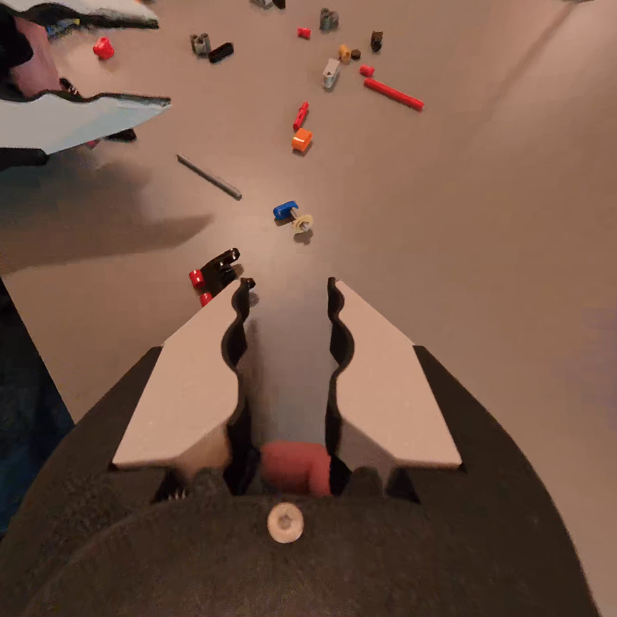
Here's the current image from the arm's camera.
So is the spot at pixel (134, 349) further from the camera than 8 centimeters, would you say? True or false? True.
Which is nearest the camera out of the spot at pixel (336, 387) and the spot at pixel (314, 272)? spot at pixel (336, 387)
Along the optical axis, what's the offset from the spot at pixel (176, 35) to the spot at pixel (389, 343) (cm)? -15.3
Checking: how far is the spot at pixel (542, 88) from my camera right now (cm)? 23.9
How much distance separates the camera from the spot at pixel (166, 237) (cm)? 18.1
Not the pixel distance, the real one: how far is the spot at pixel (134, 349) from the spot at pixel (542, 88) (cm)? 33.3
